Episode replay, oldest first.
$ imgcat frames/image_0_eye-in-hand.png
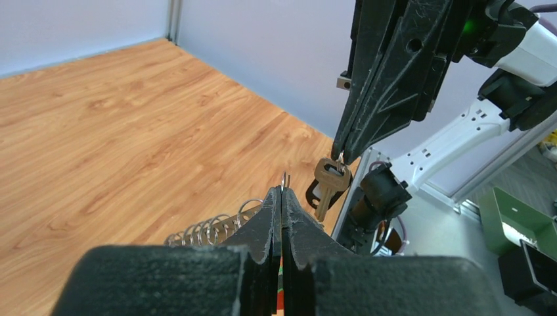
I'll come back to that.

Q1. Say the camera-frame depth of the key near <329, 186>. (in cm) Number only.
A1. 20.1

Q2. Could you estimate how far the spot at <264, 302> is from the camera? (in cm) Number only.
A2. 5.4

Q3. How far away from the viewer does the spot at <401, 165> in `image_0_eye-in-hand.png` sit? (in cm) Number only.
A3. 51.7

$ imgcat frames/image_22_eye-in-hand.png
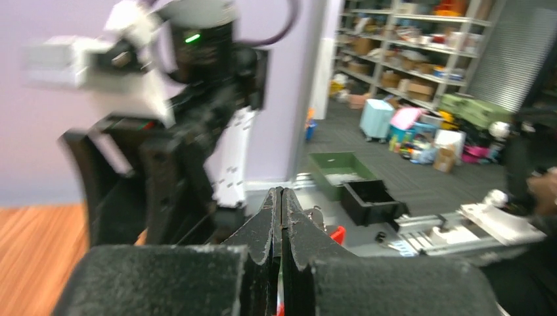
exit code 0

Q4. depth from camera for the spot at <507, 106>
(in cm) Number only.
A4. 358.8

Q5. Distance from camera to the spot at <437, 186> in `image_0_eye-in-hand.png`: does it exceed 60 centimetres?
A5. yes

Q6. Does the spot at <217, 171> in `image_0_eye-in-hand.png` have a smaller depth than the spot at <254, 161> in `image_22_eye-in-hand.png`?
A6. yes

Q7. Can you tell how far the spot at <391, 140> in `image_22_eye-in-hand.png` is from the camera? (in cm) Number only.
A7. 367.7

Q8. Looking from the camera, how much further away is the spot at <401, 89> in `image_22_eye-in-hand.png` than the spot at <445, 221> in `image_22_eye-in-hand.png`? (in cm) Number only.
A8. 378.3

